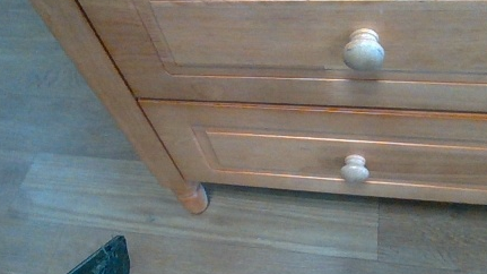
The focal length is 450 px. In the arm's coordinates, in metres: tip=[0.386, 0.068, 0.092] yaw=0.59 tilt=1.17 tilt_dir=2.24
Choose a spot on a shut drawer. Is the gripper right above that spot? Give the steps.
Shut drawer: at (246, 34)
Where the gripper would land: below the image
Offset right in the image ≈ -0.039 m
Offset up in the image ≈ 0.193 m
Image right, in the arm's axes = (cos(yaw), sin(yaw)) = (cos(0.59), sin(0.59)) = (0.831, 0.556)
Image up, in the arm's axes = (-sin(yaw), cos(yaw)) = (-0.556, 0.831)
Move = offset right · image right + offset up · image up = -0.039 · (0.831, 0.556) + 0.193 · (-0.556, 0.831) = (-0.140, 0.139) m
New position = tip + move = (0.386, 0.068) + (-0.140, 0.139) = (0.246, 0.207) m
Length of the move = √((-0.140)² + 0.139²) = 0.197 m
Lined up (within 0.02 m)? 0.197 ≥ 0.02, so no
